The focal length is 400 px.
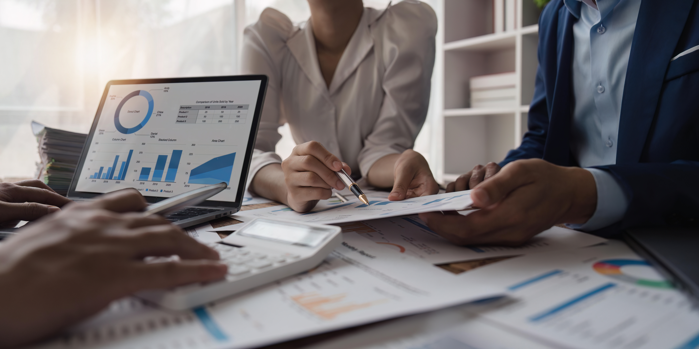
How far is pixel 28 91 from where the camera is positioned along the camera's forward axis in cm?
190

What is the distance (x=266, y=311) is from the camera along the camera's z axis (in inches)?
12.6

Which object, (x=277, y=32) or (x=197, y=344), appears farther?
(x=277, y=32)

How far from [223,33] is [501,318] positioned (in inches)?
98.6

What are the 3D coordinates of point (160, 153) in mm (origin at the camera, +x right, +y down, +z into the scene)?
(-365, -40, 781)

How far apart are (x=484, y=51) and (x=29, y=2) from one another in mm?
2398

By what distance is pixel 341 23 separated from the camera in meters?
1.28

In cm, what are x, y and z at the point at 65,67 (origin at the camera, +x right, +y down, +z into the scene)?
(-138, -52, 196)

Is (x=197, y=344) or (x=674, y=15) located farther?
(x=674, y=15)

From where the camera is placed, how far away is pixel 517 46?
2.04 meters

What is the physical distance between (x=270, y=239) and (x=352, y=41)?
961mm

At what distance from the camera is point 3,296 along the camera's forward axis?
27 cm

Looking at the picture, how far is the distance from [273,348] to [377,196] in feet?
1.89

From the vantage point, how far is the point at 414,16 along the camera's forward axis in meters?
1.28

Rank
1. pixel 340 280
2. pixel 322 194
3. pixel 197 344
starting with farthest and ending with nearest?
pixel 322 194, pixel 340 280, pixel 197 344

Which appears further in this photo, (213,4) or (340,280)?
(213,4)

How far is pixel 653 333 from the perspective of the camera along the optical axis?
0.28 metres

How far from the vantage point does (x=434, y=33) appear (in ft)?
4.26

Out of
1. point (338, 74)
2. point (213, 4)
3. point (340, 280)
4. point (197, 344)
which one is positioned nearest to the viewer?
point (197, 344)

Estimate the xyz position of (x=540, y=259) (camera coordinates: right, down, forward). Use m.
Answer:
(0.21, 0.09, 0.44)

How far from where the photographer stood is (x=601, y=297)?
34cm

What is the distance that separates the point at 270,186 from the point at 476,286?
61 centimetres

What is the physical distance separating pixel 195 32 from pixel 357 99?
151 centimetres
